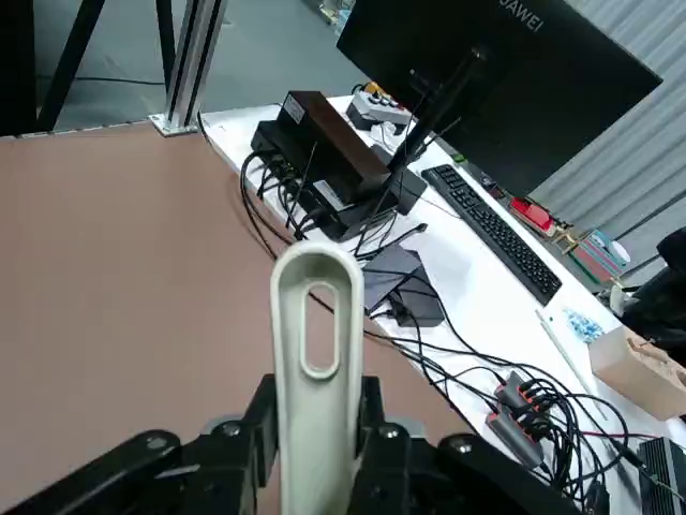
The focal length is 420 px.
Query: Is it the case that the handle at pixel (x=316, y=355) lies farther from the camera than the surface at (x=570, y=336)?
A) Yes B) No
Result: B)
